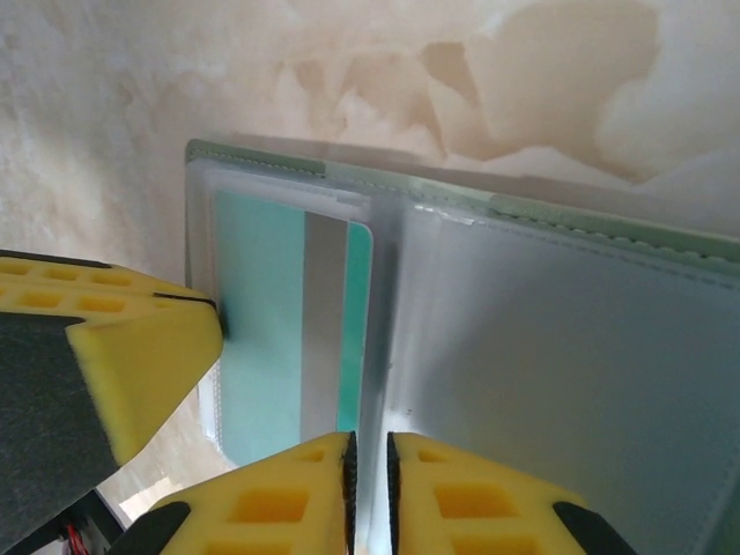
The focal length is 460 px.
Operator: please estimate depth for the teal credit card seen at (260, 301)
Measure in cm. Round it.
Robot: about 12 cm
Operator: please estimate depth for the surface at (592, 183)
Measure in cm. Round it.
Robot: about 7 cm
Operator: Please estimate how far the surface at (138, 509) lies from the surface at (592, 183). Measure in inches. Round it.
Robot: about 12 in
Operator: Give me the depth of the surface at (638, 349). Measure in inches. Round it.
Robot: about 3 in
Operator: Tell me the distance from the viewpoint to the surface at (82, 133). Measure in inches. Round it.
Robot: about 8 in
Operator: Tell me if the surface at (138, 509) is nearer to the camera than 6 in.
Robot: no
